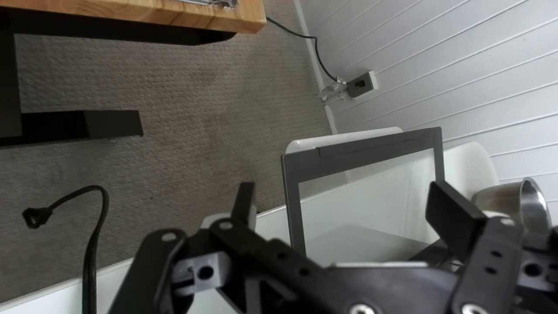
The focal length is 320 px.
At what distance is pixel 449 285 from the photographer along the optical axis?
86 millimetres

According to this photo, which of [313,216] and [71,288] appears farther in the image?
[313,216]

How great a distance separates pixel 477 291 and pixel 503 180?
45.75 inches

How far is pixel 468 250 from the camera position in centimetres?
12.6

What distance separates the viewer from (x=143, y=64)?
1.032 meters

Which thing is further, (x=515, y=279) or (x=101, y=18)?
(x=101, y=18)

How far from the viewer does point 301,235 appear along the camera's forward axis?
0.265 meters

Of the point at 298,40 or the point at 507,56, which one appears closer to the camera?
the point at 507,56

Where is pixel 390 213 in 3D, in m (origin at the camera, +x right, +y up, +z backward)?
(0.132, -0.066, -0.385)

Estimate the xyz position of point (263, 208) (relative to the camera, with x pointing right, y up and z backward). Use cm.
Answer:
(-6.6, -18.5, -118.5)

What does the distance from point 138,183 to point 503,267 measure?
0.987m

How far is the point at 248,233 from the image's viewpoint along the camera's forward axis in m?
0.111

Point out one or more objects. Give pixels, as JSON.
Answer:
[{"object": "pale handle", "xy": [331, 140]}]

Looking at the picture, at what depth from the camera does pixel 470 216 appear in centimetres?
12.5

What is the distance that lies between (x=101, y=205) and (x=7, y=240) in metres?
0.205

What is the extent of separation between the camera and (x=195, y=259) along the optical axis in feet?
0.364

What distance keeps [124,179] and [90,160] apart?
3.97 inches

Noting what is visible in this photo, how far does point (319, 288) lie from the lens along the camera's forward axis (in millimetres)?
77
